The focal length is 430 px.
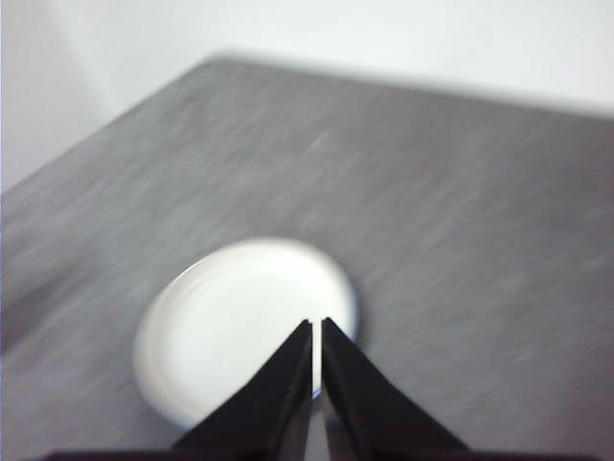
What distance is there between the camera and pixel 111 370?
17.79 inches

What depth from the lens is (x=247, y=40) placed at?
3.036 feet

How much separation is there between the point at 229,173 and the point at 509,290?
430 mm

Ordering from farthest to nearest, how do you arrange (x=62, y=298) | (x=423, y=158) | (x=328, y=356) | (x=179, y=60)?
1. (x=179, y=60)
2. (x=423, y=158)
3. (x=62, y=298)
4. (x=328, y=356)

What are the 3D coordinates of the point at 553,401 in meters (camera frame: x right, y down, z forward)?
(0.200, 0.145, 0.365)

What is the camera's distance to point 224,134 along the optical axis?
2.494 ft

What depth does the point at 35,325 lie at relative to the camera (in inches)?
20.08

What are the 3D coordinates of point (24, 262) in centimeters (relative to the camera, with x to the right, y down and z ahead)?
(-39.7, 4.6, 59.4)

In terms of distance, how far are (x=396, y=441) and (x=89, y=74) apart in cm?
129.8

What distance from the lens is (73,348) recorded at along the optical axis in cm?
47.9

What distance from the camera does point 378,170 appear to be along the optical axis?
2.053ft

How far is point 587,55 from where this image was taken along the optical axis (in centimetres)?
59.6

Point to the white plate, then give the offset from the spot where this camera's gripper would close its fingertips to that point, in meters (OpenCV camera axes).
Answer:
(241, 317), offset (-0.080, 0.065, 0.342)

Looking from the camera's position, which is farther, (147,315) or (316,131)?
(316,131)

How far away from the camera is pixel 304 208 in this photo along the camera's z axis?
591 millimetres

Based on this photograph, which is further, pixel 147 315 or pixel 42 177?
pixel 42 177

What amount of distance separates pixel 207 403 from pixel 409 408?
36.5cm

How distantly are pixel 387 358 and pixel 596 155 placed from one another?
0.409m
